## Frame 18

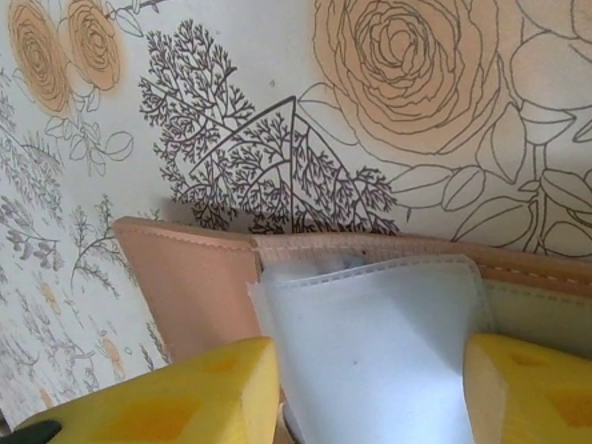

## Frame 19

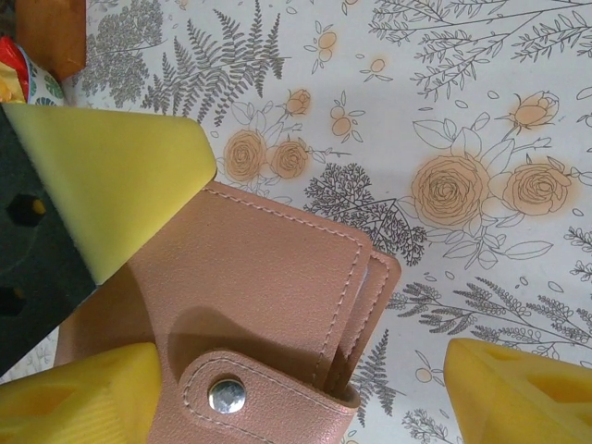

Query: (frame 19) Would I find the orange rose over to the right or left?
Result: Right
